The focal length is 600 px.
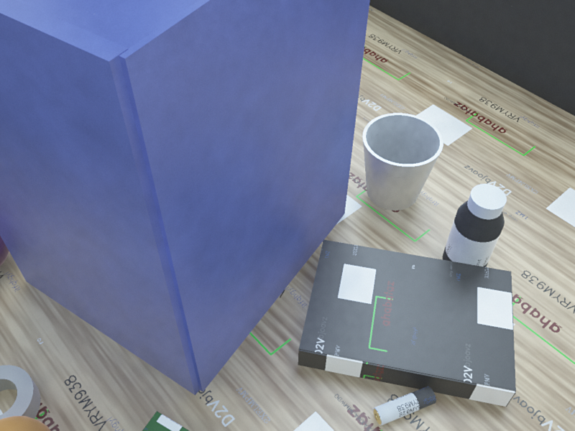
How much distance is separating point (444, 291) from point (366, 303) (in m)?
0.072

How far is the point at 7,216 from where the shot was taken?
1.534ft

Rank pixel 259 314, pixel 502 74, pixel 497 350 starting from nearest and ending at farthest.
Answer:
pixel 497 350 < pixel 259 314 < pixel 502 74

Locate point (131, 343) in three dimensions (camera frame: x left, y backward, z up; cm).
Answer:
(13.1, -50.0, -10.7)

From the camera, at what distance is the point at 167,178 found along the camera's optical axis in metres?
0.317

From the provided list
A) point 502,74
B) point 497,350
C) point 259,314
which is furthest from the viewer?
point 502,74

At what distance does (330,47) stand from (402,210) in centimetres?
25.4

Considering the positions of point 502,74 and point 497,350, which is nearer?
point 497,350

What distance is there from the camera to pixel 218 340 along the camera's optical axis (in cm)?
47.5

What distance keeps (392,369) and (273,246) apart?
0.452 ft

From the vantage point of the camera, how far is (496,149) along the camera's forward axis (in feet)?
2.267

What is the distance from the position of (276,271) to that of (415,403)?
15.7 centimetres

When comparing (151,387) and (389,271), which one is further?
(389,271)

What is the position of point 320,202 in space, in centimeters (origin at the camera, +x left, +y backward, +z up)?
(-3.0, -54.3, 1.2)

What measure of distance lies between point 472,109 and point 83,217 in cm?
52.5

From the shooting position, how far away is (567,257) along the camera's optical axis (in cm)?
58.9

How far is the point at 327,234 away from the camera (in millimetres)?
604

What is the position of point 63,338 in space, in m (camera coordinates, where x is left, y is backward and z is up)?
(0.197, -0.527, -0.109)

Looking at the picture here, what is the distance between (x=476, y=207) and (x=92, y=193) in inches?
12.67

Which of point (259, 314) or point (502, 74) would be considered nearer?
point (259, 314)

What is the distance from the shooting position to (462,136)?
70.6 cm

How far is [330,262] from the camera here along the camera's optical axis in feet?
1.804

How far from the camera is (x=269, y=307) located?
1.795ft
